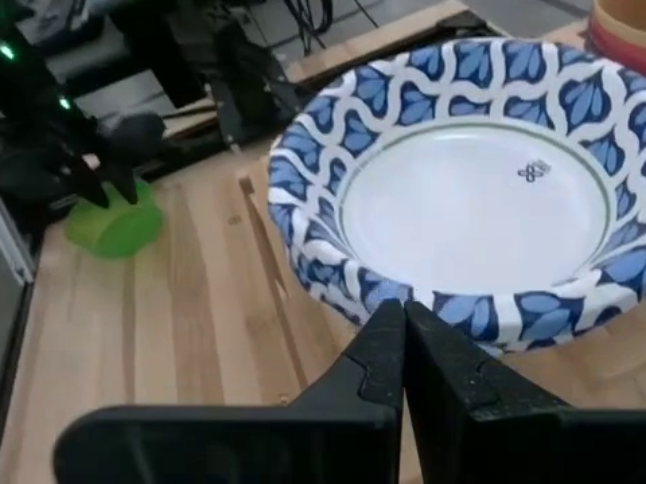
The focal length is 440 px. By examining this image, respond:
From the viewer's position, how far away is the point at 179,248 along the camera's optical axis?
574mm

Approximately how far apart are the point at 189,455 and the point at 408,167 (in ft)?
0.741

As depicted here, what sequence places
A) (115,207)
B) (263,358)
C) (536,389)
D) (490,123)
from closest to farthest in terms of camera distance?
(536,389), (490,123), (263,358), (115,207)

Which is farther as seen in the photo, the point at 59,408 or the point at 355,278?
the point at 59,408

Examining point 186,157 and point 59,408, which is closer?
point 59,408

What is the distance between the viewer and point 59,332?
53.9 cm

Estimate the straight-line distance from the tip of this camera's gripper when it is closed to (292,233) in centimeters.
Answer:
7.9

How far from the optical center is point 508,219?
20.9 cm

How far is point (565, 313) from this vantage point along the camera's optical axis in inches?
5.12

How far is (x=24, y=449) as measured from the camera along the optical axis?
1.470 ft

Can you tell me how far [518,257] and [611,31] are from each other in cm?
13.2

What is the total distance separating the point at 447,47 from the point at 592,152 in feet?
0.320

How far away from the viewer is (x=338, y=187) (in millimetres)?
236

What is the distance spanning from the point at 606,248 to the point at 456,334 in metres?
0.129

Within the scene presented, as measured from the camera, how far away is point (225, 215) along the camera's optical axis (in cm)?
58.6

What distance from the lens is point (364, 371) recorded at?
68mm

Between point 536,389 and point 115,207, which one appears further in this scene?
point 115,207

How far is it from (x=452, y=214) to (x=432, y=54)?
0.095 metres

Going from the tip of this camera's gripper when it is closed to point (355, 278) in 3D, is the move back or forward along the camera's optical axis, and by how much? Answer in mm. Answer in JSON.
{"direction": "forward", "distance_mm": 46}

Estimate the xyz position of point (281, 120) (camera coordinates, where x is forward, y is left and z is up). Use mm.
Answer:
(662, 59, 181)

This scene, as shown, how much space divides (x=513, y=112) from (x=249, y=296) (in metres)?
0.338

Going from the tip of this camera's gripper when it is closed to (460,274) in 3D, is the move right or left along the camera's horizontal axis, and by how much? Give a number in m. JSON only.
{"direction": "right", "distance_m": 0.042}

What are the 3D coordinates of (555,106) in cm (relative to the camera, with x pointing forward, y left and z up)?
(22.0, -12.2, 7.1)

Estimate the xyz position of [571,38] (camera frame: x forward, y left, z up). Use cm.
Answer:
(33.2, -19.9, 16.4)

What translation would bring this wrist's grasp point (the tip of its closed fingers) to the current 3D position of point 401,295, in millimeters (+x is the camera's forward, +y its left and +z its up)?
(35, -5, 2)

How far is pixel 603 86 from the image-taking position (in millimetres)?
199

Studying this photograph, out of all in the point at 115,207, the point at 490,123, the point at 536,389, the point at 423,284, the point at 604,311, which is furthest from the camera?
the point at 115,207
